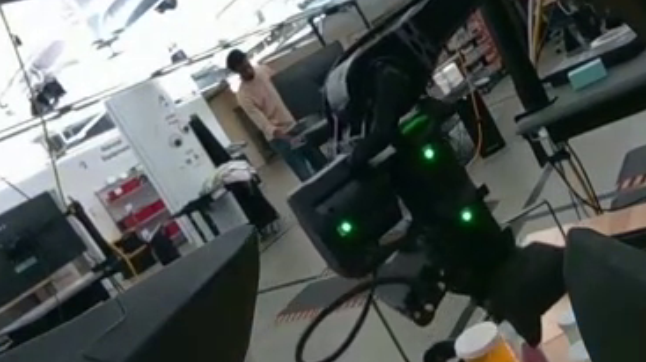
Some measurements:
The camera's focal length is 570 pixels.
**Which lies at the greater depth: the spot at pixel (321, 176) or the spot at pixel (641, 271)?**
The spot at pixel (321, 176).

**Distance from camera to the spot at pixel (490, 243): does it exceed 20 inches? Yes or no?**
No.

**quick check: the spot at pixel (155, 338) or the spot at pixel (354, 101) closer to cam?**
The spot at pixel (155, 338).

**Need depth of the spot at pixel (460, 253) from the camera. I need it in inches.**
17.1 inches.

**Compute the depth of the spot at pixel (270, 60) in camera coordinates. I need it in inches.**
185.6 inches.

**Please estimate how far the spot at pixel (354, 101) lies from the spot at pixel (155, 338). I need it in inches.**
14.2 inches.

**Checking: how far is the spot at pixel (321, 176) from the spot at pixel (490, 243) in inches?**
5.6 inches.

